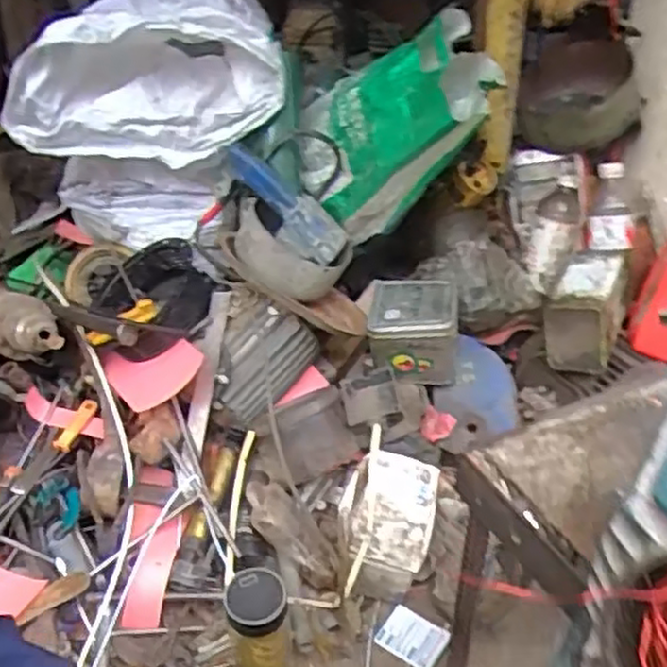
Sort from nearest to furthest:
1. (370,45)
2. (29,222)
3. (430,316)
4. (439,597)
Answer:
1. (439,597)
2. (430,316)
3. (29,222)
4. (370,45)

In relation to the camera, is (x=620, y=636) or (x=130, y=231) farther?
(x=130, y=231)

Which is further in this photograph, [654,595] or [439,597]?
[439,597]

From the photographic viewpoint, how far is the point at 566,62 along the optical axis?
1.20 m

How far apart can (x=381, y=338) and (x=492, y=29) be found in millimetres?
457

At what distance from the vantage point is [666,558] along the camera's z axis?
0.30m

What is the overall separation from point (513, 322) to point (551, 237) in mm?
139

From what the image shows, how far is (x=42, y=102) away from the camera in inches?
40.33

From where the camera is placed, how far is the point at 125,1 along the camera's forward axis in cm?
113.8

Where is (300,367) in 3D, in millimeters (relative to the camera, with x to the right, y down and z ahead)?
(-50, 51, 1100)

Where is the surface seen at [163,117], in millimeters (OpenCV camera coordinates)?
(-252, -320, 1071)

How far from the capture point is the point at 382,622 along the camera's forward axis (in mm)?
934

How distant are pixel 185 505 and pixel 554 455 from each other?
0.54 m

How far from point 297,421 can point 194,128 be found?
466 millimetres

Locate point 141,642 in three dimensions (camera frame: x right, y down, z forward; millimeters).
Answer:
(-238, 383, 881)

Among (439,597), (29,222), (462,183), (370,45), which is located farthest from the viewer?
(370,45)

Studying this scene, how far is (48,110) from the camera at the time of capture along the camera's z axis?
1.03 metres

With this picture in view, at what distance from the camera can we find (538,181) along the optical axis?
119.1 cm

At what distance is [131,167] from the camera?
1.13 metres

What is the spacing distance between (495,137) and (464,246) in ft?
0.56

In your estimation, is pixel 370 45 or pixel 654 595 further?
pixel 370 45

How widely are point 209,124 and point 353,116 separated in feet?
0.70

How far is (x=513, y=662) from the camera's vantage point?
2.858ft
